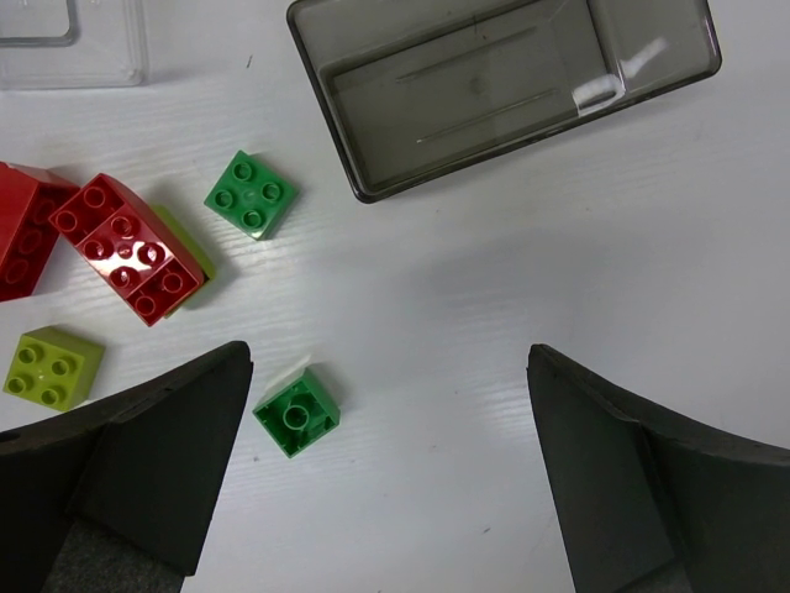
How far would the fingers have to move in a straight line to touch the red lego @ x=116, y=231? A rough figure will do.
=> 141 mm
The green brick @ x=53, y=370 sideways from the fingers: how far? A rough figure will do.
=> left by 165 mm
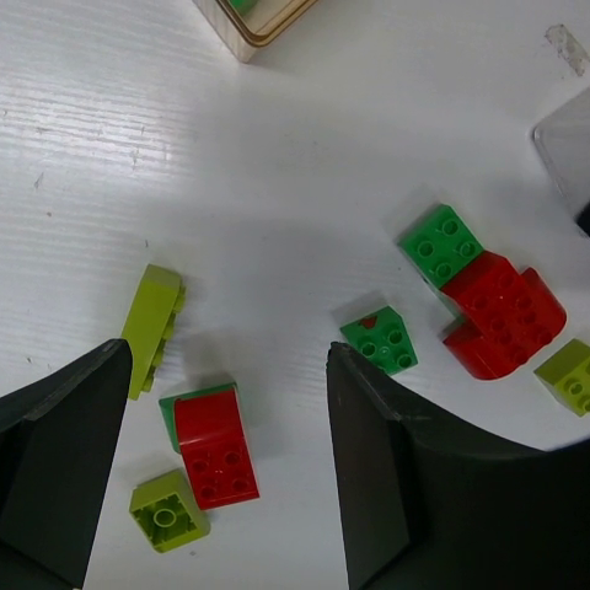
How far would the fingers have to move in a straight line to touch the green lego @ x=579, y=377? A rough figure will do.
=> 245 mm
The bright green brick @ x=440, y=245 sideways from the fingers: how far? A rough figure will do.
=> right by 109 mm
